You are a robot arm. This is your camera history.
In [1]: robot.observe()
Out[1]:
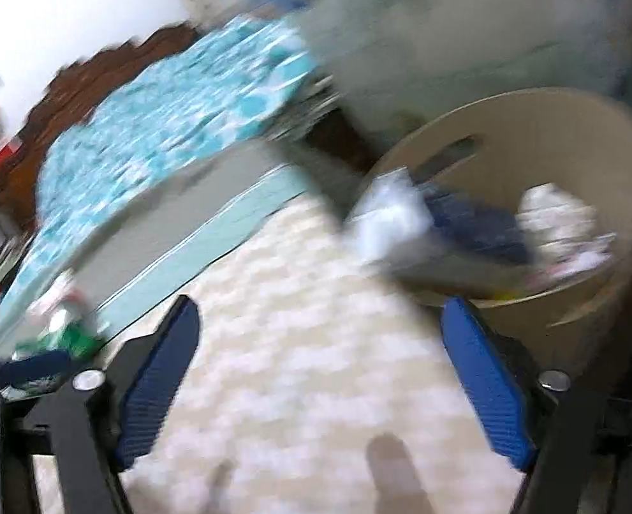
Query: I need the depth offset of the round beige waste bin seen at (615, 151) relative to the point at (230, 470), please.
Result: About 4.7 cm
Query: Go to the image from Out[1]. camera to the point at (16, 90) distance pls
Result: About 173.2 cm
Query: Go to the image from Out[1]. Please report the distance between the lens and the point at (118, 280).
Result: About 40.9 cm
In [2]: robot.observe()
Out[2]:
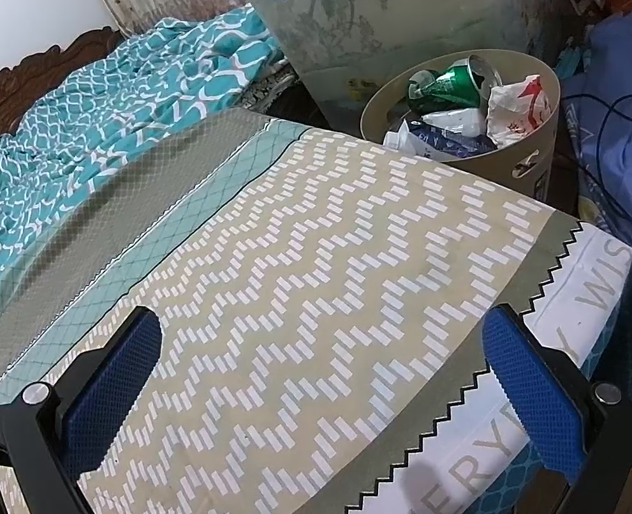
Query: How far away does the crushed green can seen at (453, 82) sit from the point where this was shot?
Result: About 35.2 cm
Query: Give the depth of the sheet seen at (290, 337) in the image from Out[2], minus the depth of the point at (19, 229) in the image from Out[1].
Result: -169.4 cm
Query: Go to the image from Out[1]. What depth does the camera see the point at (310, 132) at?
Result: About 61.1 cm
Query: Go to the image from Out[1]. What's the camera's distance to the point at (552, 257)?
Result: About 20.0 cm
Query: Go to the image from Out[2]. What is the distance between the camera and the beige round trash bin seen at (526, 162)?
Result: About 30.4 cm
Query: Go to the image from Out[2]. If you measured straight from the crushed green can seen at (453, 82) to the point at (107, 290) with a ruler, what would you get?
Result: About 42.6 cm
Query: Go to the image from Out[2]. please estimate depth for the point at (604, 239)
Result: About 18.1 cm
